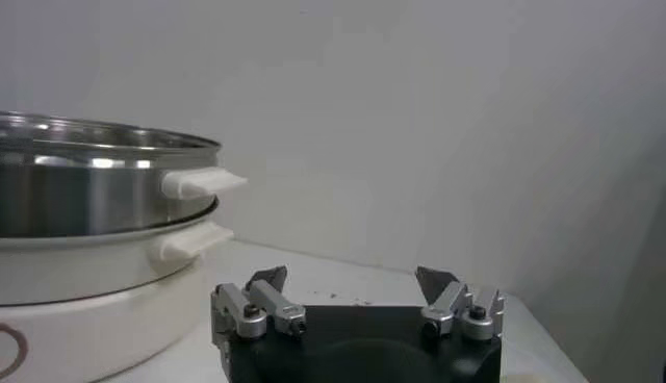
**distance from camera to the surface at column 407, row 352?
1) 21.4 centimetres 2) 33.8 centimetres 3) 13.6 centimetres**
3) 13.6 centimetres

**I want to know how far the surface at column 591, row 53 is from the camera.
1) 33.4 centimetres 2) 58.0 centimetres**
2) 58.0 centimetres

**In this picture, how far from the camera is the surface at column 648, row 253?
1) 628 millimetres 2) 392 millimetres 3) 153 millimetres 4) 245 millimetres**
1) 628 millimetres

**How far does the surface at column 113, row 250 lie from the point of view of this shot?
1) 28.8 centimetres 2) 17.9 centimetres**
1) 28.8 centimetres

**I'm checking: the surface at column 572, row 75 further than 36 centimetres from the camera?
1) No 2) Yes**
2) Yes

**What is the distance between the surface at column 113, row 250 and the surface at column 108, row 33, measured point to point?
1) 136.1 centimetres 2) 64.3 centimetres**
2) 64.3 centimetres

